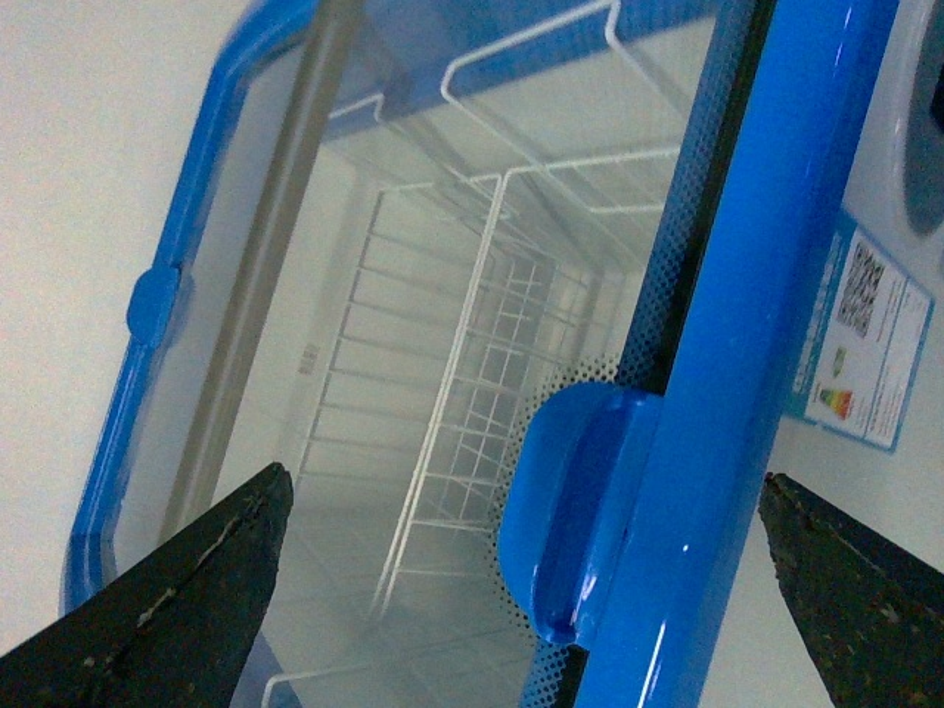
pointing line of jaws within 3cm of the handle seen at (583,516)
No
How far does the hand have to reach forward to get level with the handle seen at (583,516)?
1.9in from the fingertips.
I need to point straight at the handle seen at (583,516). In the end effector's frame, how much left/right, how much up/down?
It's 0.9in to the right and 2.2in down.
